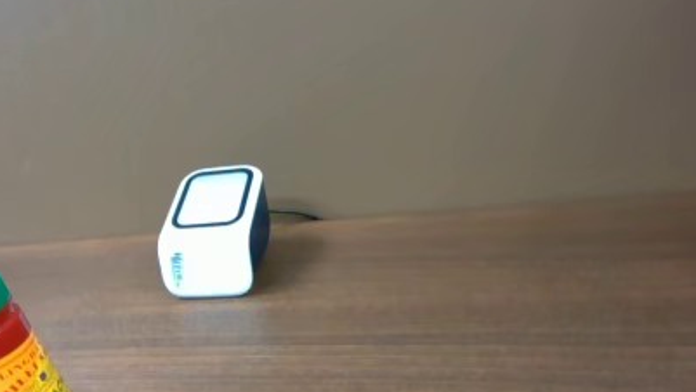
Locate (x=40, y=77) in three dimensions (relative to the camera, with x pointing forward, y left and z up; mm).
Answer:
(603, 342, 133)

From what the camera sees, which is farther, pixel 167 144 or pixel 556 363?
pixel 167 144

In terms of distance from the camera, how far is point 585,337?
1.320 feet

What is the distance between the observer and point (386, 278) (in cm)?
50.9

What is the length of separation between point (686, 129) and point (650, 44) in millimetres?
93

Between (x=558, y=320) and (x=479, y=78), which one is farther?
(x=479, y=78)

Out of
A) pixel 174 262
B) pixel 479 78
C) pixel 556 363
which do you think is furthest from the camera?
pixel 479 78

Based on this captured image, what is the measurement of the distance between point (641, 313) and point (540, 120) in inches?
8.92

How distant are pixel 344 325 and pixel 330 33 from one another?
287 millimetres

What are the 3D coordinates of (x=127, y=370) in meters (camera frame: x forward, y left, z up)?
(0.421, 0.174, -0.138)

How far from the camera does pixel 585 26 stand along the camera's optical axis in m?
0.546

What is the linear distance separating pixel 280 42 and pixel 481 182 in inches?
9.99

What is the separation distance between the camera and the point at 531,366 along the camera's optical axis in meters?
0.379

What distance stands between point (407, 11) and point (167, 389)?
0.398m

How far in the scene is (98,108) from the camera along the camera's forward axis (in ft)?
2.008

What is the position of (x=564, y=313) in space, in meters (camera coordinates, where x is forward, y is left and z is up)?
(0.431, -0.160, -0.088)

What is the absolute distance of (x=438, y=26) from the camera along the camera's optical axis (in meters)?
0.554

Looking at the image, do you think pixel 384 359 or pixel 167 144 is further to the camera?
pixel 167 144

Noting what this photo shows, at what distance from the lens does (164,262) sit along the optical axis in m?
0.502

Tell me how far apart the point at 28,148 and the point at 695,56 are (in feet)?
2.295

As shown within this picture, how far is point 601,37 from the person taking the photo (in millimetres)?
549

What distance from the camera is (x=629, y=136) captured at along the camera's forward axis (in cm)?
58.2

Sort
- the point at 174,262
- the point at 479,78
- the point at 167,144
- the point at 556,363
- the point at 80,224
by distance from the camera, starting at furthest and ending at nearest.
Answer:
the point at 80,224 > the point at 167,144 > the point at 479,78 > the point at 174,262 > the point at 556,363
